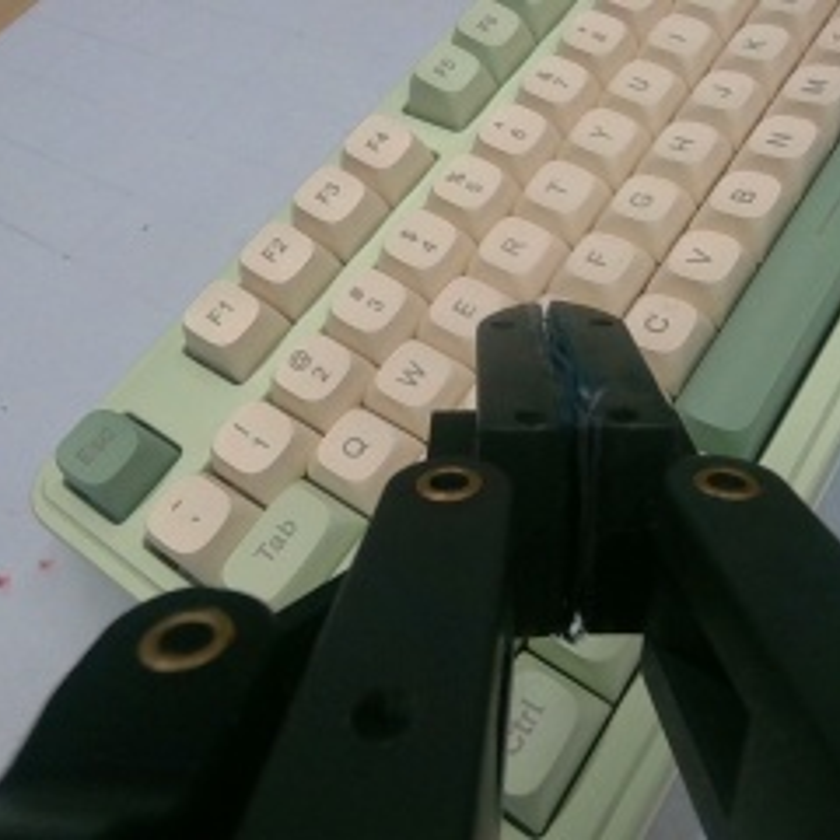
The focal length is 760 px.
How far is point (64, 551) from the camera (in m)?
0.19
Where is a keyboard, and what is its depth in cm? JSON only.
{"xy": [698, 166], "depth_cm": 16.9}
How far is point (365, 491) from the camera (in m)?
0.15
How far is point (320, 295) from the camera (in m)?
0.17
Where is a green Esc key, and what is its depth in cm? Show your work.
Pixel: (113, 456)
Edge pixels: (79, 424), (146, 491)
Size in the image = √((146 − 79)² + (491 − 424)²) = 95 px
Real size ≈ 1.9 cm
Depth = focal length × real size ÷ size in the image = 760 × 1.9 ÷ 95 = 15.2 cm
